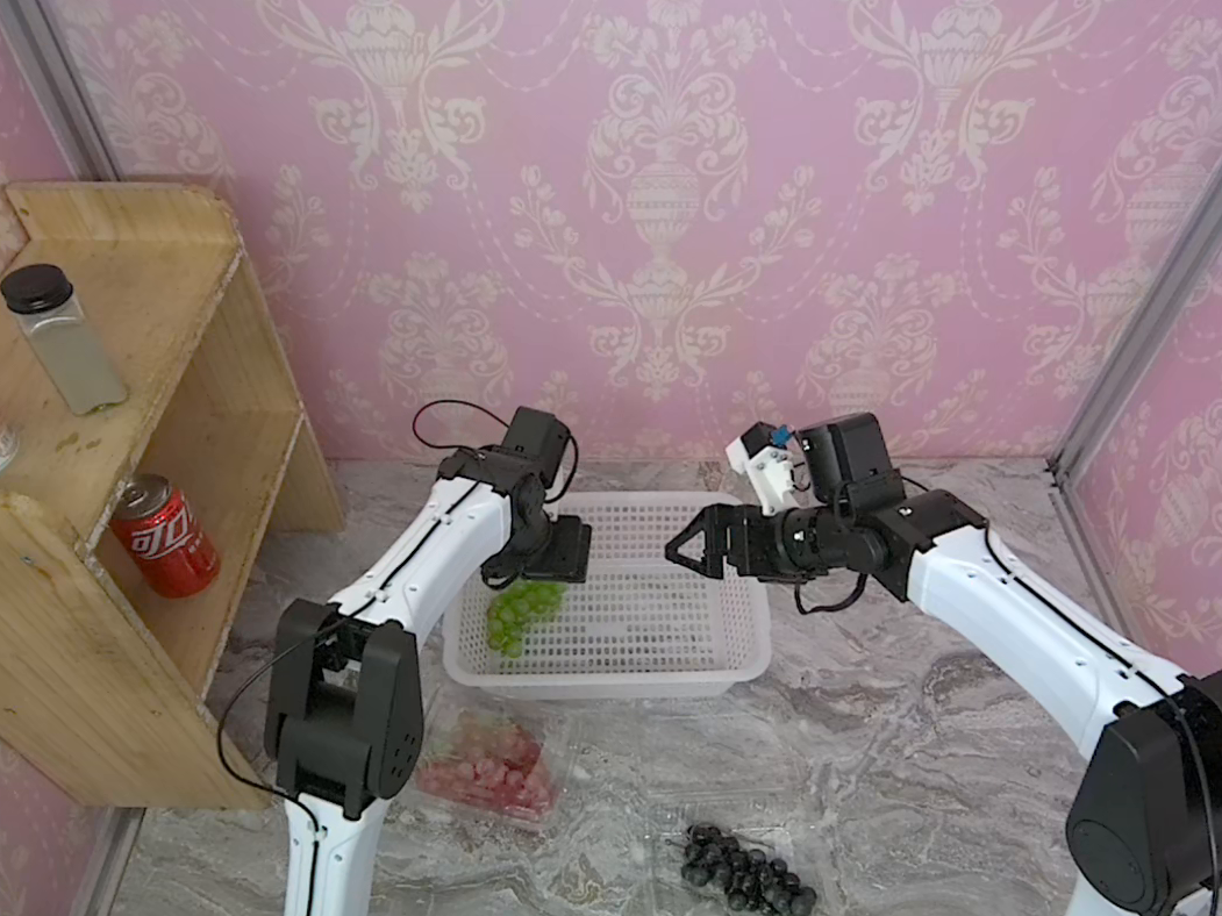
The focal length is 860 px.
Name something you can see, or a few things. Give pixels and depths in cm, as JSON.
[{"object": "black grape bunch", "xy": [750, 880], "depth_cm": 83.5}, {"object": "red cola can", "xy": [176, 557], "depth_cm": 77.4}]
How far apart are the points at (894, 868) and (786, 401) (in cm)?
61.1
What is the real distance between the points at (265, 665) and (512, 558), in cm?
37.7
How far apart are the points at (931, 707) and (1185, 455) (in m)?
0.434
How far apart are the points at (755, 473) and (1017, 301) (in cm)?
49.9
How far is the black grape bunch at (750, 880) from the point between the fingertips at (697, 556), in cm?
31.8
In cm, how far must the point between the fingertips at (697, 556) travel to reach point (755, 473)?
10.9
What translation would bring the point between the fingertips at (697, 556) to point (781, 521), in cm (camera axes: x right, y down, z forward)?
6.6, -3.2, -9.7
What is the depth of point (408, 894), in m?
0.859
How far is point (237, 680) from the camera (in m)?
1.016
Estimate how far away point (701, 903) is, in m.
0.858
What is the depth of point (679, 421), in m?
1.194
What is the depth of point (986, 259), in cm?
101.2
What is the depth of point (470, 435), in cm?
122.9
